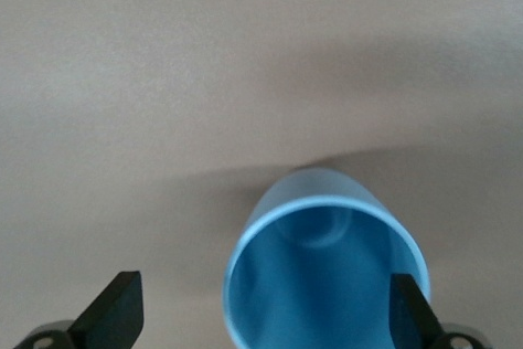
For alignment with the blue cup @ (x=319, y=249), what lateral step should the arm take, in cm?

Looks like 2.6 centimeters right.

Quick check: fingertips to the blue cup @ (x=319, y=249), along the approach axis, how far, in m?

Around 0.091 meters forward.

